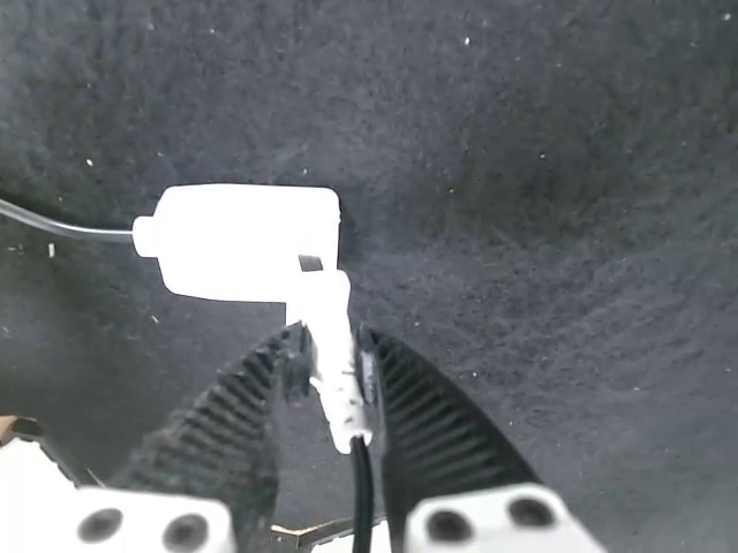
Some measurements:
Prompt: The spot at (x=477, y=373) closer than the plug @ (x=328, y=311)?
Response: no

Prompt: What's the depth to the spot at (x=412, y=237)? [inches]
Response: 6 inches

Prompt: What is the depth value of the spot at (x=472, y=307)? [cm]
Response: 17 centimetres

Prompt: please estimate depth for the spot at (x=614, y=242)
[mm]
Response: 154 millimetres

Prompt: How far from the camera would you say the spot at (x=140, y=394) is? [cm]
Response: 21 centimetres

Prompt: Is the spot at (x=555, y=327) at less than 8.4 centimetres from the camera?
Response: no

